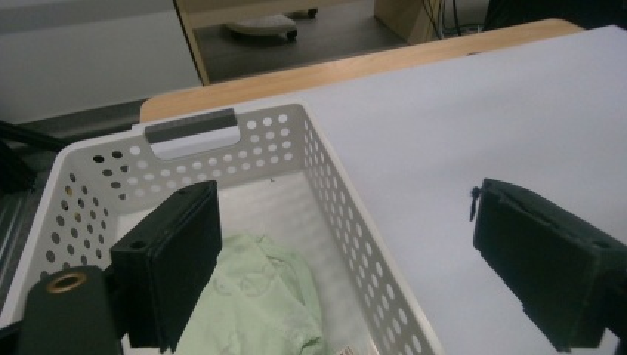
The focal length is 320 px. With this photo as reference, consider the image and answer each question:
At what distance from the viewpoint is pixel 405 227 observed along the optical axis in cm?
29.7

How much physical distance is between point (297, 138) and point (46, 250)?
0.691ft

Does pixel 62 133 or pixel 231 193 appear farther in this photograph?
pixel 62 133

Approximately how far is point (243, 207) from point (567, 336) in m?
0.28

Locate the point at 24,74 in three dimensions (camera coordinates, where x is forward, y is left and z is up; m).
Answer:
(1.153, 1.047, 0.372)

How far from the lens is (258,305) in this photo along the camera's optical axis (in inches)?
9.25

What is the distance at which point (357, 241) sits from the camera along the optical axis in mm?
225

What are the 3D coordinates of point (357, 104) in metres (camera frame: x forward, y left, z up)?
(0.426, -0.057, 0.097)

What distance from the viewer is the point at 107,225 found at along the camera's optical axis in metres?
0.28

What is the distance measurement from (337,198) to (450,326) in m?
0.13

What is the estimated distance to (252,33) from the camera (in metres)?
1.76

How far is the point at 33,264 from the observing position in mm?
189

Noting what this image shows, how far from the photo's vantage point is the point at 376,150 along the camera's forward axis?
36.6cm

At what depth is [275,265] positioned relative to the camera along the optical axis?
10.17 inches

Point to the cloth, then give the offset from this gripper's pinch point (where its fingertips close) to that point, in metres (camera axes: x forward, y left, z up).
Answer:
(255,311), offset (0.117, 0.052, -0.089)

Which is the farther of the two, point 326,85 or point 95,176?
point 326,85

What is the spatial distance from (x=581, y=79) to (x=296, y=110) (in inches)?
16.93
